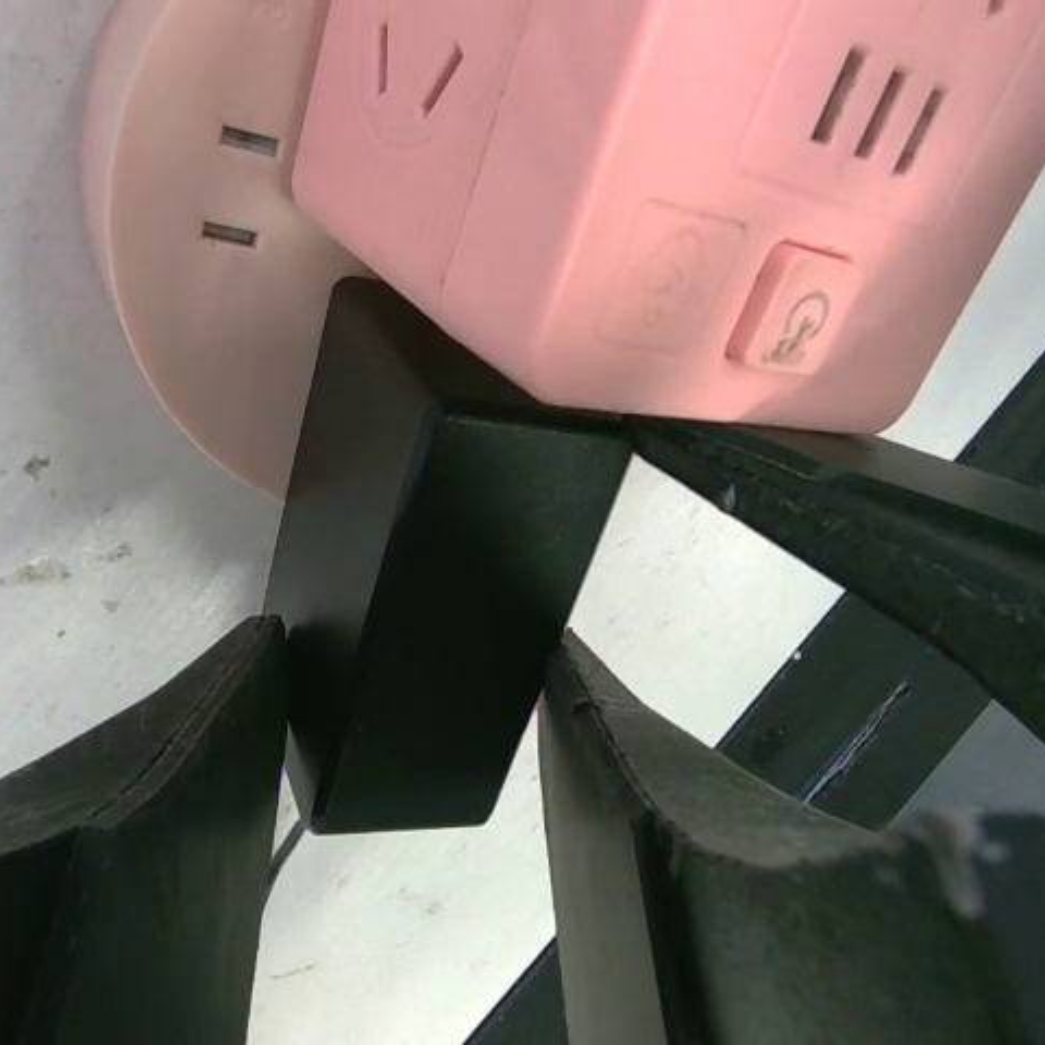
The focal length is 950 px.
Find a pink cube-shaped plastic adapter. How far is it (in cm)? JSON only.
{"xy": [682, 194], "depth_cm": 7.9}
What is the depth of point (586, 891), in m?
0.095
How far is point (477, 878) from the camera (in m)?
0.271
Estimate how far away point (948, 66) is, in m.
0.085
